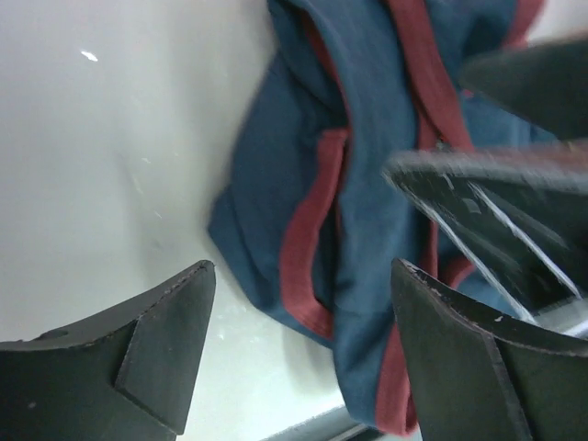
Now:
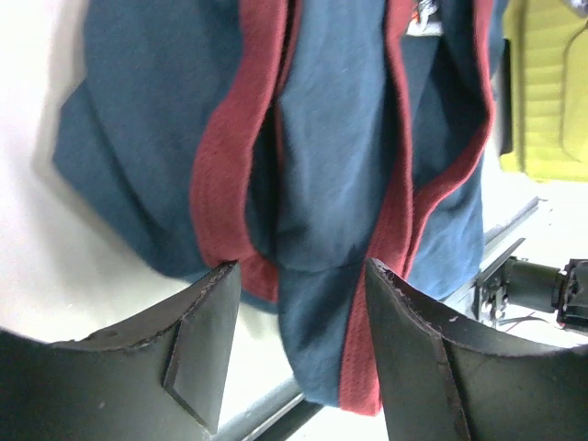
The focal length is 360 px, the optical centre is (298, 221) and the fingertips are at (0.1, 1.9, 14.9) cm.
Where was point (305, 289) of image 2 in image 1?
[352, 325]
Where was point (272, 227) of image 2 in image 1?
[332, 281]
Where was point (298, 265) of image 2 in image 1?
[347, 307]
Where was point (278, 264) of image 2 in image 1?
[335, 308]
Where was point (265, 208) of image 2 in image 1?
[329, 268]
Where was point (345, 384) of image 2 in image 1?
[380, 405]
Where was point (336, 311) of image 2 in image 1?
[376, 348]
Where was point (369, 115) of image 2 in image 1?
[405, 207]
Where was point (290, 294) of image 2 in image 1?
[341, 328]
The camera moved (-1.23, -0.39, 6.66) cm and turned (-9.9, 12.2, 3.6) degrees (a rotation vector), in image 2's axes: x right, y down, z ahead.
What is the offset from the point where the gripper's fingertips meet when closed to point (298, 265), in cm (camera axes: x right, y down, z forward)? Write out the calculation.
In image 1: (347, 307)
Lens distortion: small, but there's too little parallax to triangulate reliably
Depth ≈ 14.6 cm
Right of the camera = (x - centre x) * depth / focal length = (298 - 298) * 14.6 / 360 = 0.0 cm
Down from the camera = (y - centre y) * depth / focal length = (265 - 221) * 14.6 / 360 = 1.8 cm
Offset = (right, down, depth) - fingertips = (0.0, 1.8, 14.6) - (0.1, 1.9, 14.9) = (-0.1, -0.1, -0.3) cm
Between the fingers? yes
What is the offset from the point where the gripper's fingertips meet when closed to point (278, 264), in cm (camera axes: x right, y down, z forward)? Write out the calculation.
In image 1: (335, 308)
Lens distortion: small
Corrected for the turn = (335, 308) rotated by (9.9, -12.2, -3.6) degrees = (261, 244)
Parallax in y = 244 - 264 = -20 px
Pixels from centre = 244 - 221 = 23 px
Depth = (focal length * move down - pixels from centre * move ahead) / parallax = (360 * (-0.39) - 23 * 6.66) / (-20) = (-140.4 - 153.18) / (-20) = -293.58 / (-20) = 14.7 cm
Right of the camera = (x - centre x) * depth / focal length = (278 - 298) * 14.7 / 360 = -0.8 cm
Down from the camera = (y - centre y) * depth / focal length = (264 - 221) * 14.7 / 360 = 1.8 cm
Offset = (right, down, depth) - fingertips = (-0.8, 1.8, 14.7) - (0.1, 1.9, 14.9) = (-0.9, -0.1, -0.2) cm
Between the fingers? yes
